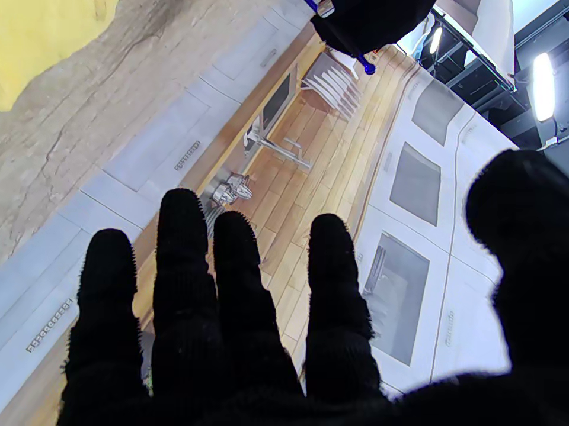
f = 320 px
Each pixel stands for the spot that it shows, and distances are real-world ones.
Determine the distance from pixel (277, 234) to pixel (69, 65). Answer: around 402 mm
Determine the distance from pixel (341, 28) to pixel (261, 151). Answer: around 348 mm
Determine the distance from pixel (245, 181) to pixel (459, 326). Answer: around 498 mm
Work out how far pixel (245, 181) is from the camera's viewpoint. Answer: around 612 mm
